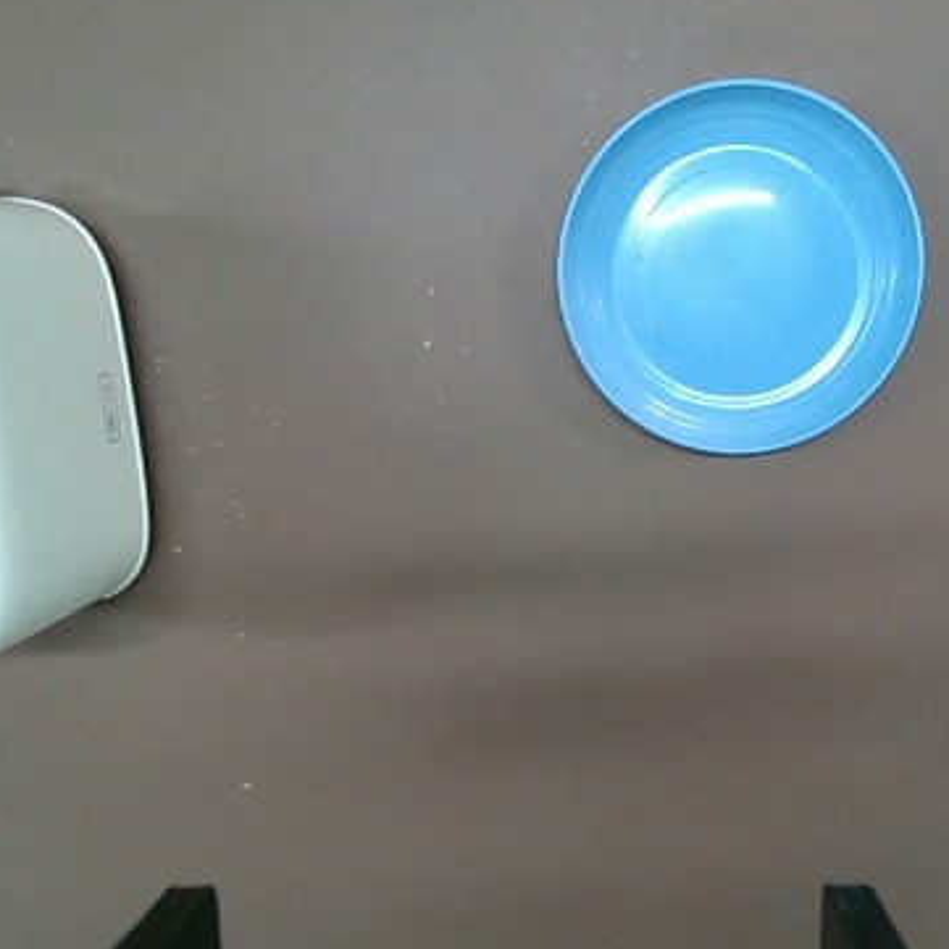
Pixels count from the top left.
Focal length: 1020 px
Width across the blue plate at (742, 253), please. 0.199 m
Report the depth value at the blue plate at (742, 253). 0.567 m
